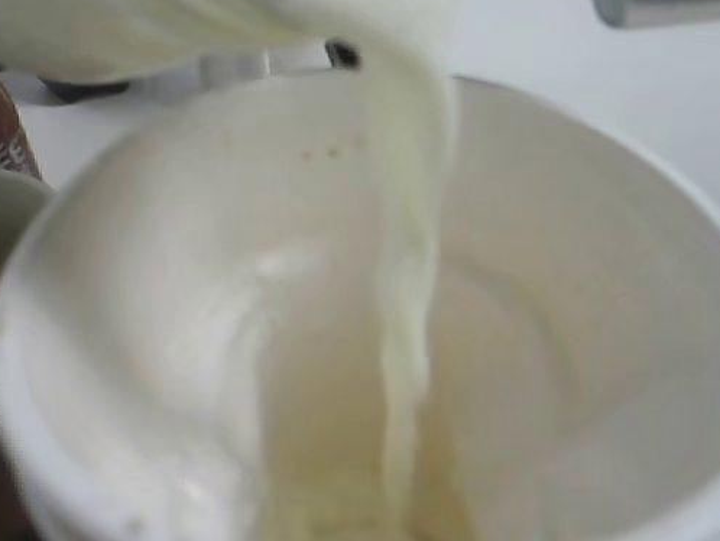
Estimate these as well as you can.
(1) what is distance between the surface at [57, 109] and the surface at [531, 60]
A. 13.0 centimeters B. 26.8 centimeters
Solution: B
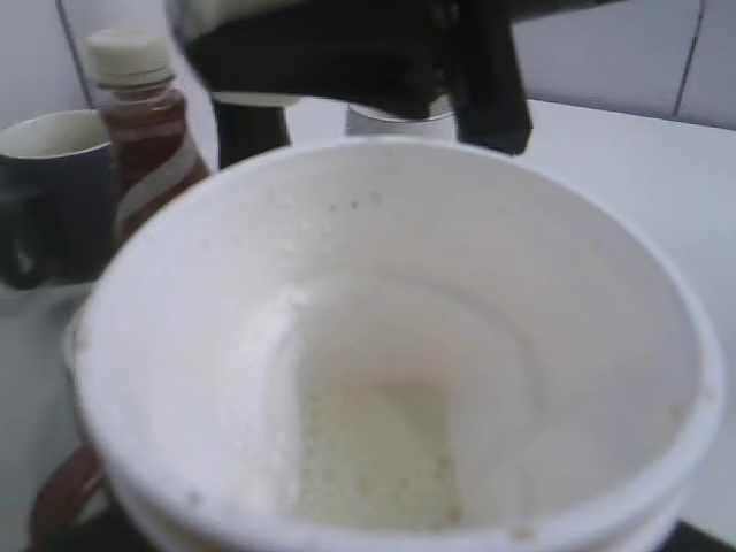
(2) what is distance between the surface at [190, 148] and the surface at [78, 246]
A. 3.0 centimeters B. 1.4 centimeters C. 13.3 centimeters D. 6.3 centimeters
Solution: C
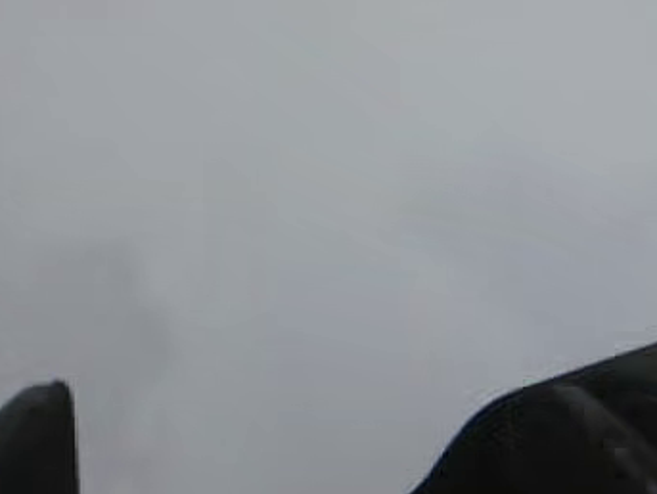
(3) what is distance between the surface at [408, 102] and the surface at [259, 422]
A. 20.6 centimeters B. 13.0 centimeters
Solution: B
